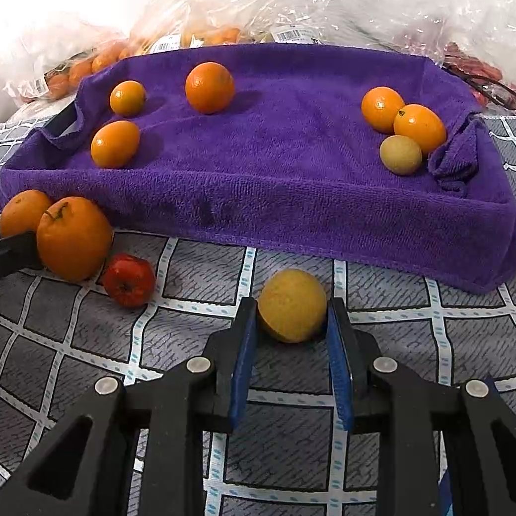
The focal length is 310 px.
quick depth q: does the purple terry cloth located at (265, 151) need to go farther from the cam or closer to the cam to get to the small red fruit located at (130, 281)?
Closer.
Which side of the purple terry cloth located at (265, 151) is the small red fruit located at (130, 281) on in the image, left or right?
Left.
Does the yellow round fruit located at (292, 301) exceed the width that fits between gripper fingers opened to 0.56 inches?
Yes.
